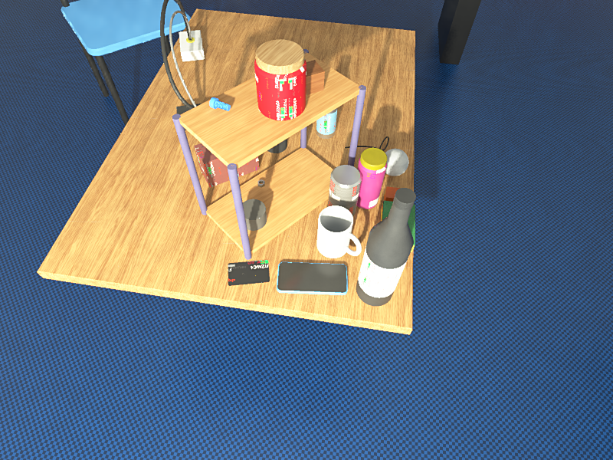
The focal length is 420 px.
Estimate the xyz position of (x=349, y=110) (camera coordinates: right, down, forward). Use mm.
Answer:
(121, -341, 1181)

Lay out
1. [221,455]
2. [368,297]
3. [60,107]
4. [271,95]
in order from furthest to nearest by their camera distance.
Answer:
[60,107], [221,455], [368,297], [271,95]

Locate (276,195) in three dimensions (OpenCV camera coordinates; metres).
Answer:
(-0.070, -0.082, 0.980)

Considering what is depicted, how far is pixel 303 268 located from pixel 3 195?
158.4 centimetres

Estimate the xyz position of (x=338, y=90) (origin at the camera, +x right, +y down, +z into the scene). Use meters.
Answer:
(0.060, -0.263, 0.785)

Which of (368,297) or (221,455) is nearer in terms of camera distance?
(368,297)

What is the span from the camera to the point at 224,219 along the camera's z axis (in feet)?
3.07

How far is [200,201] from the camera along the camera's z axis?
0.92 m

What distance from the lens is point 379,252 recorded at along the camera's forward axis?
0.68m

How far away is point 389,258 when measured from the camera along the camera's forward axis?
0.68 meters

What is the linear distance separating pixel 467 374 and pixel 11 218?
184.2 cm

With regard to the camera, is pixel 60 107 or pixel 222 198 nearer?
pixel 222 198

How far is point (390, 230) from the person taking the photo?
65.8 centimetres

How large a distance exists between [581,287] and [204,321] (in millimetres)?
1403

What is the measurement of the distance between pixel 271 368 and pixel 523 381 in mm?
829

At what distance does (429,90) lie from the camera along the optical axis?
2.23m

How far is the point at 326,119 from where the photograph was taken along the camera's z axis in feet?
3.47

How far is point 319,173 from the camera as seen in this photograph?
3.353 feet

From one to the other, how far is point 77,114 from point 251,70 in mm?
1260

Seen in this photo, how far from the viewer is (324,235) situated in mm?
842

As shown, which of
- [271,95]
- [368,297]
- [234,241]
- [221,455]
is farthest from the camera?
[221,455]

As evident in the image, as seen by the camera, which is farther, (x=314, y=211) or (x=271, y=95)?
(x=314, y=211)

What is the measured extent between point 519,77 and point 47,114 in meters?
2.51
